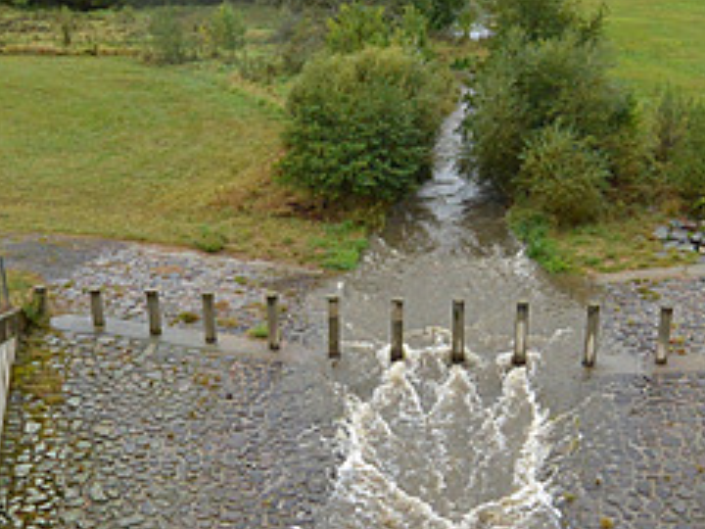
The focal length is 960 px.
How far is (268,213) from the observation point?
3176cm

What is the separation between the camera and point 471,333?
73.6 ft

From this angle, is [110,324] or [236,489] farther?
[110,324]

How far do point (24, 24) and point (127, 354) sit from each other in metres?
64.7

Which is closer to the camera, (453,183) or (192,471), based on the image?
(192,471)

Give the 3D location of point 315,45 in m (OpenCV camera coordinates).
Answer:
(-1.94, -12.11, 54.66)

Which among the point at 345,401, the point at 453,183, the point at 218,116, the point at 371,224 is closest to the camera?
the point at 345,401

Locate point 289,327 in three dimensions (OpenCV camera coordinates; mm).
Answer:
(-1423, 1472, 22178)

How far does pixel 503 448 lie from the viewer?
17.3 metres

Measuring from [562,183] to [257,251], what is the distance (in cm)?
991

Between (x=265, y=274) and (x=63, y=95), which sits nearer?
(x=265, y=274)

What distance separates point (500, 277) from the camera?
26.7m

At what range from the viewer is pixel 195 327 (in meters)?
21.5

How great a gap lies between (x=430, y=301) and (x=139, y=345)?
785 cm

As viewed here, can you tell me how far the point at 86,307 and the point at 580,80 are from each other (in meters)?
18.6

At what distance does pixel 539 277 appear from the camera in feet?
87.3

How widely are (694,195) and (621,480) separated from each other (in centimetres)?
1777

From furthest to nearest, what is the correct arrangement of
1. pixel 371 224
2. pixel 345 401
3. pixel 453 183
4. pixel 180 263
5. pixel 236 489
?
pixel 453 183, pixel 371 224, pixel 180 263, pixel 345 401, pixel 236 489

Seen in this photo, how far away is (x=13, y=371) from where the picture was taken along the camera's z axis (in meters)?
18.9

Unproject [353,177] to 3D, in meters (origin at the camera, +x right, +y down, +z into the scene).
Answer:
(0.09, -2.80, 31.75)

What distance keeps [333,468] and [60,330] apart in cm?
755

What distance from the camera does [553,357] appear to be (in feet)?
67.8

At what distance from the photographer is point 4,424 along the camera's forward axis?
679 inches
